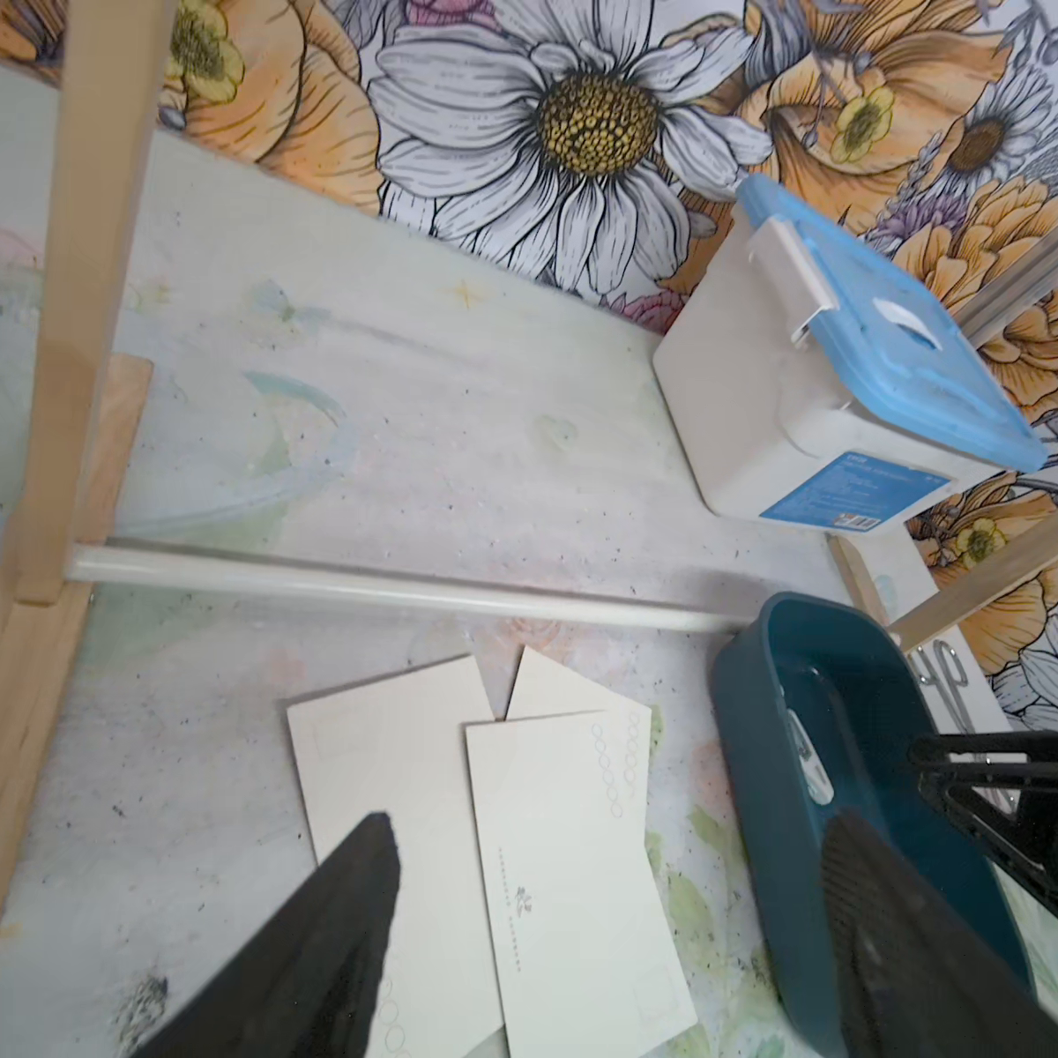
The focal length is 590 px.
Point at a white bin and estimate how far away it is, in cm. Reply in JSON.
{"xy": [839, 406], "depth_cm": 41.3}
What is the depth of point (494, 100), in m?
0.465
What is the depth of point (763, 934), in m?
0.335
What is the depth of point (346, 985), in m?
0.080
